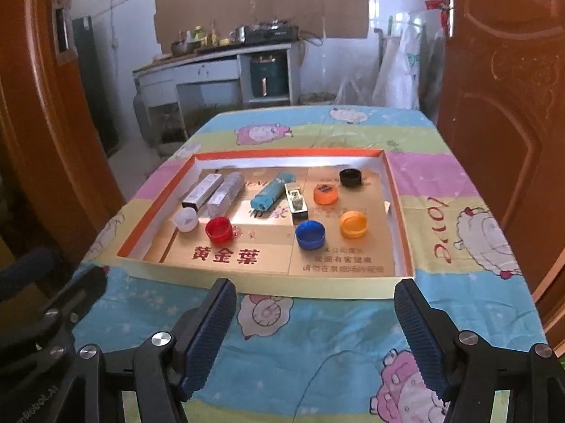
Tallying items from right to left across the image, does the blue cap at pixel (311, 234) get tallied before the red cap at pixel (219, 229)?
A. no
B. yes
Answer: B
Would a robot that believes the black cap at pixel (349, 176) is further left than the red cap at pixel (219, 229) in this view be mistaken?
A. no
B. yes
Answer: B
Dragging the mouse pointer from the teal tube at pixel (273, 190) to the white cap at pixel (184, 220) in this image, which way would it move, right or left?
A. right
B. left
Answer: B
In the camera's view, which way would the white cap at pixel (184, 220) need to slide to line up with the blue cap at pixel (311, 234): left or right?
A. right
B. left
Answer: A
